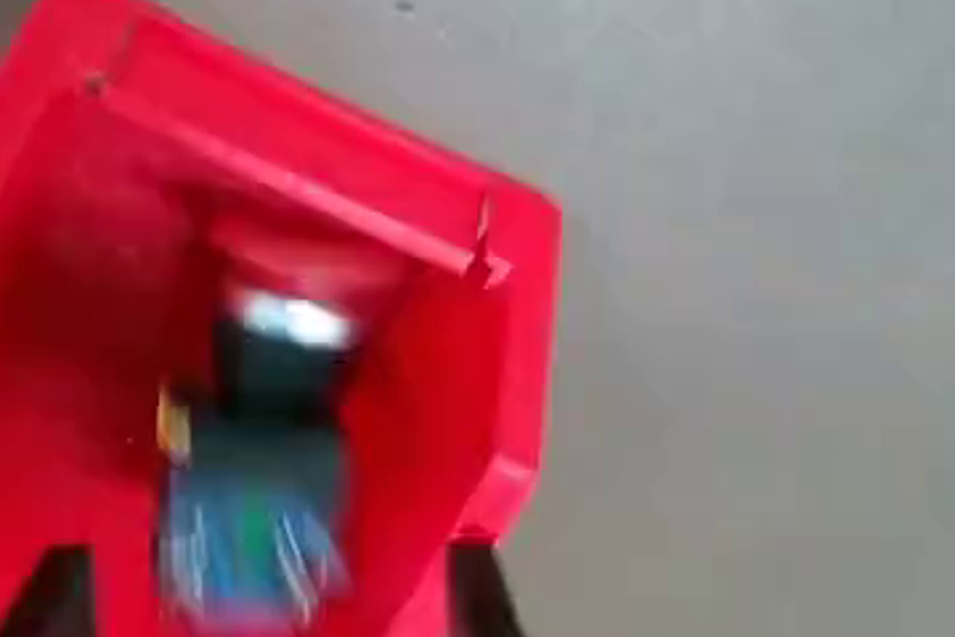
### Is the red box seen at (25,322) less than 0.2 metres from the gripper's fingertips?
yes

